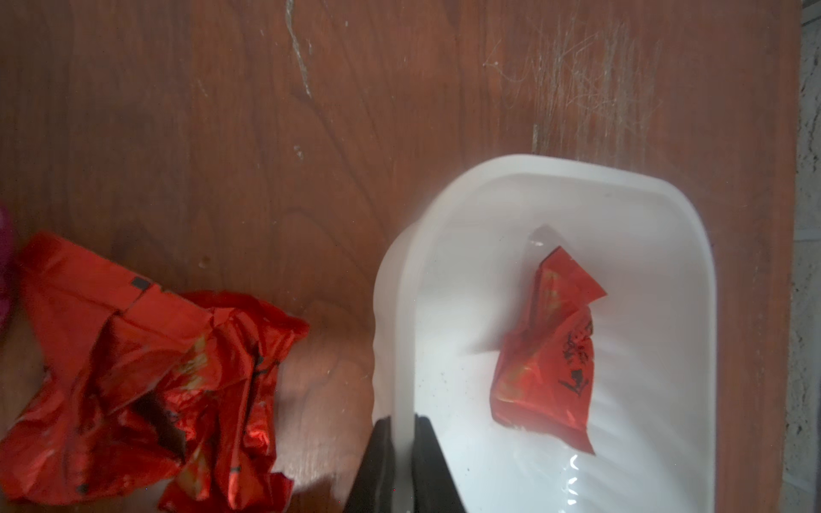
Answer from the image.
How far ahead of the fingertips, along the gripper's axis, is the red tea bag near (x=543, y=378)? Around 5.3 centimetres to go.
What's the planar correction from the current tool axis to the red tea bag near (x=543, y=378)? Go 7.7 centimetres right and 3.7 centimetres down.
